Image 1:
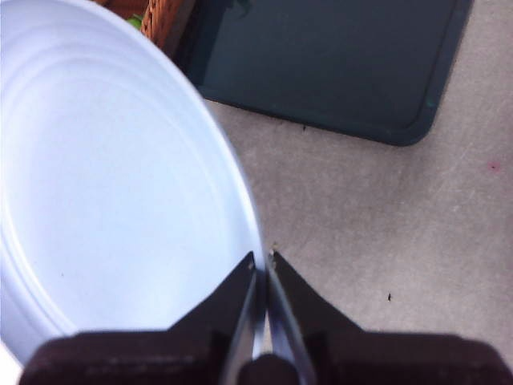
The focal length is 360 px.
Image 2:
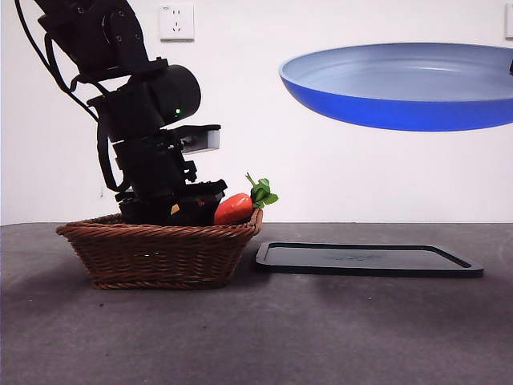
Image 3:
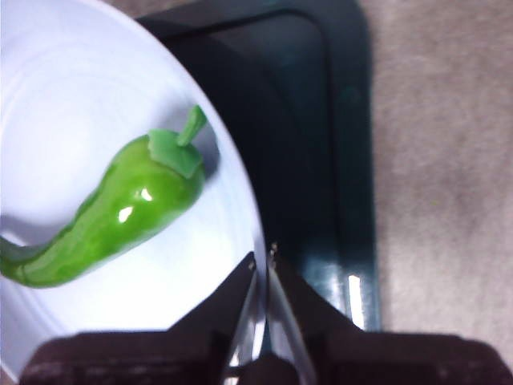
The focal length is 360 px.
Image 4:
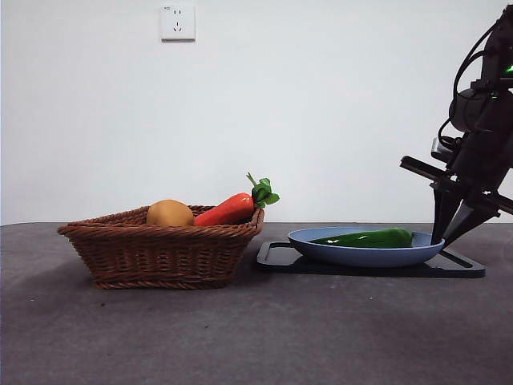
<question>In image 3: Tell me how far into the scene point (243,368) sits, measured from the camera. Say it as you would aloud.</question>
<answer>seven centimetres</answer>
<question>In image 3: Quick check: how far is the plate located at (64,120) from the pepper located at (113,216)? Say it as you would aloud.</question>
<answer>six centimetres</answer>
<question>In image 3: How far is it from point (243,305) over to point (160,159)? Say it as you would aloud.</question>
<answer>six centimetres</answer>
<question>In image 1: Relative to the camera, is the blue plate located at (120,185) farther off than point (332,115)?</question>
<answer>no</answer>
